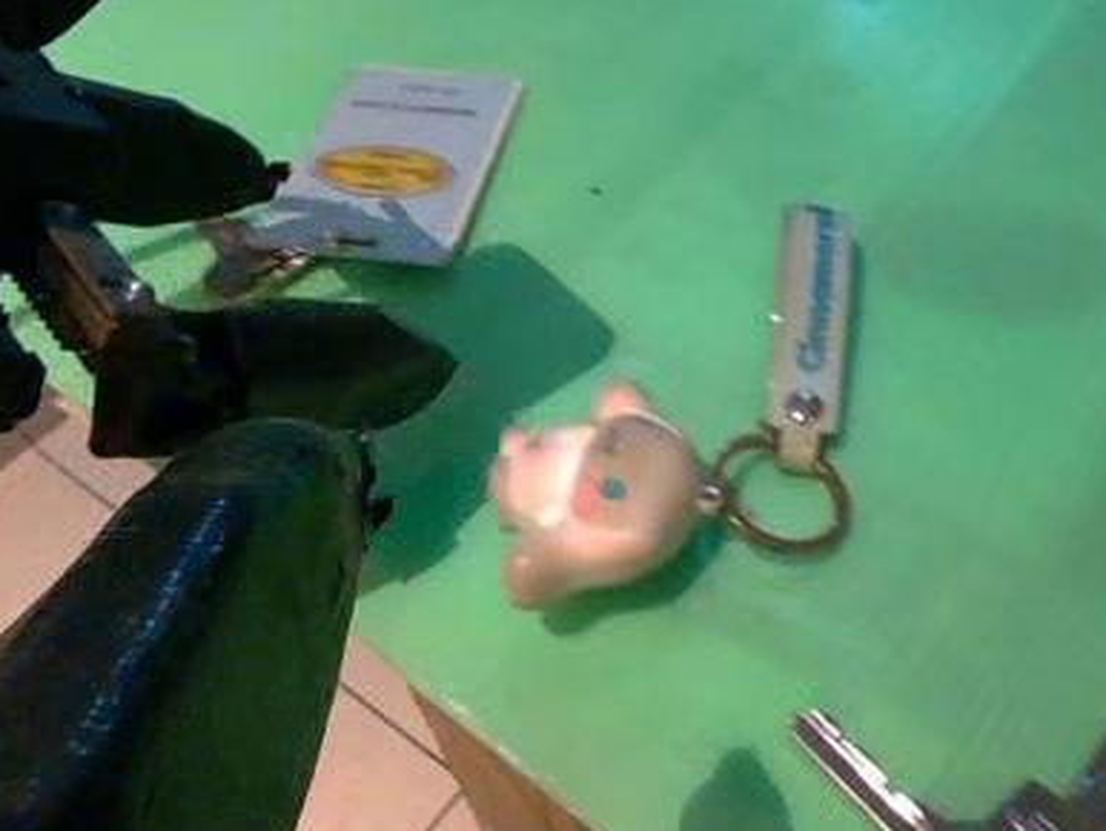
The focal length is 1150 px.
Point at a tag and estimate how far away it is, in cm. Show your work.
Location: (812, 305)
Edge pixels: (776, 337), (847, 342)
Size in pixels = √((847 − 776)² + (342 − 337)²) = 71 px
Actual size ≈ 1.5 cm
Distance = focal length × actual size / size in pixels = 1150 × 1.5 / 71 = 24.3 cm
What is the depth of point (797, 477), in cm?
22.6
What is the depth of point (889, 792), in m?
0.185
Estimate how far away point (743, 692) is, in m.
0.200
